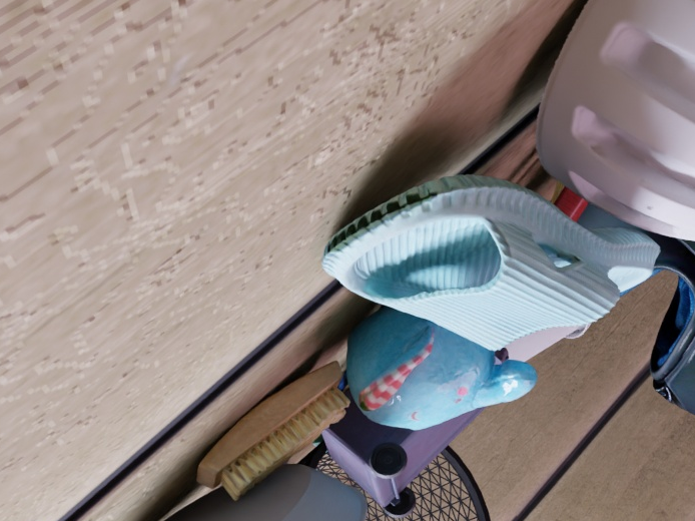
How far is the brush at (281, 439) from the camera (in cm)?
62.9
